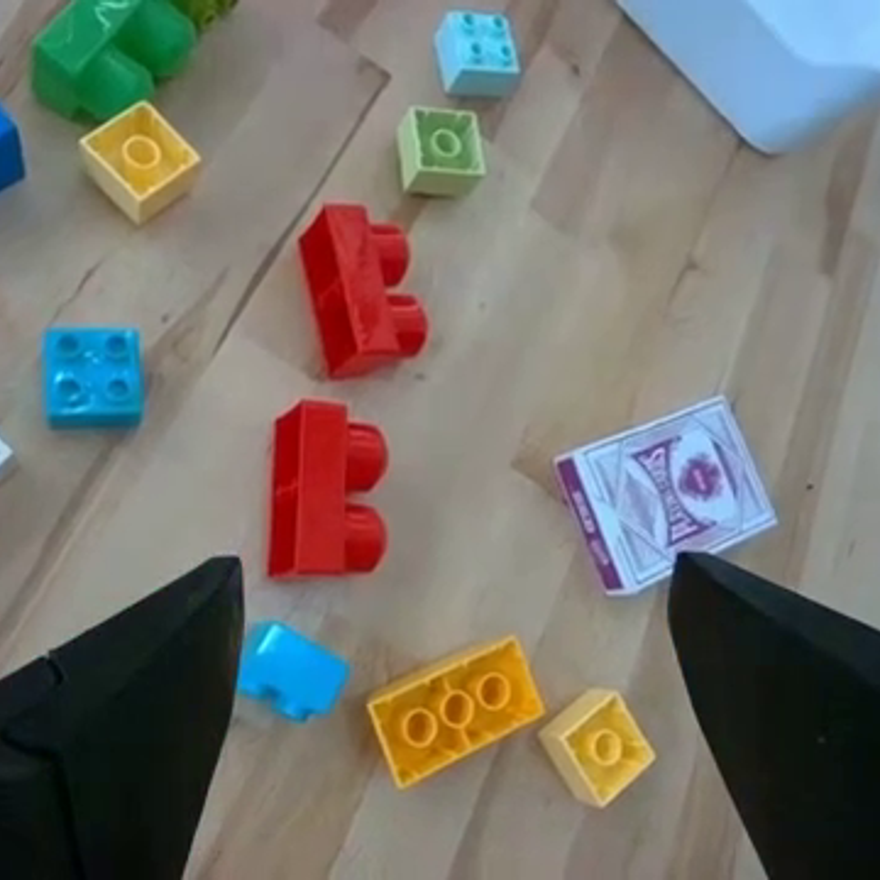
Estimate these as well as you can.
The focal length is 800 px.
| true length of the orange plastic block at (463, 700) (cm) | 6.3 |
| the yellow block at (592, 741) measured width (cm) | 3.6 |
| grip width for the orange plastic block at (463, 700) (cm) | 3.4 |
| breadth of the green plastic block at (441, 138) (cm) | 3.7 |
